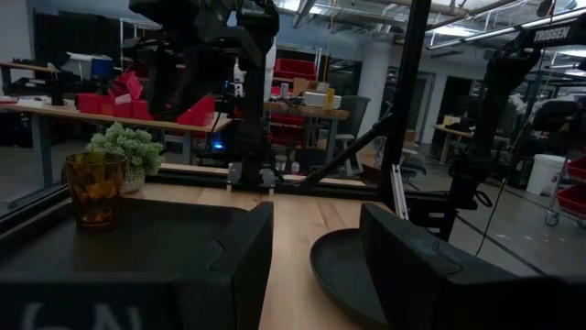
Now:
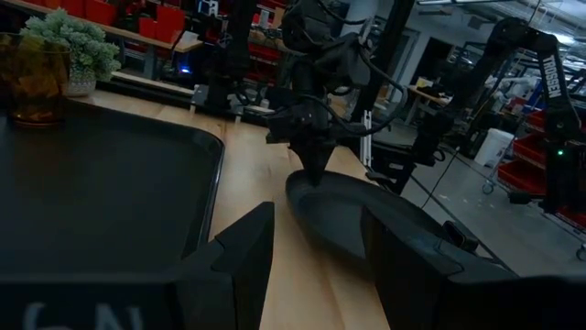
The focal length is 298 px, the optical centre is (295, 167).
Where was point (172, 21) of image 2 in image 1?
[204, 107]
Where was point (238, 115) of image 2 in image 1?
[271, 188]
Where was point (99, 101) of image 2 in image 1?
[148, 194]
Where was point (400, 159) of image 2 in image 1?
[439, 206]
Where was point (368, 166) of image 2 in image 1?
[406, 220]
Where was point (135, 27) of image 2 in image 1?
[173, 118]
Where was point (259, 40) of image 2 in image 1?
[282, 110]
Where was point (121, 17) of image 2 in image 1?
[161, 111]
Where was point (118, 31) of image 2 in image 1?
[160, 123]
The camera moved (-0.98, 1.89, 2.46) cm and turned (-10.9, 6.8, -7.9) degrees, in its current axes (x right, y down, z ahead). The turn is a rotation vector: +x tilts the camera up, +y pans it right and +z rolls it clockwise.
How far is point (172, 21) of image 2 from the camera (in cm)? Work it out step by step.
In image 1: (204, 107)
Lens distortion: small
Corrected for the turn = (204, 107) rotated by (10.9, -6.8, 7.9) degrees = (171, 24)
Parallax in y = 24 − 21 = 3 px, too small to triangulate
Estimated depth ≈ 223.2 cm
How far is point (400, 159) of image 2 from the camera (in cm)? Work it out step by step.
In image 1: (439, 206)
Lens distortion: small
Corrected for the turn = (439, 206) rotated by (10.9, -6.8, 7.9) degrees = (394, 165)
Parallax in x = 394 − 400 = -6 px, too small to triangulate
Estimated depth ≈ 85.4 cm
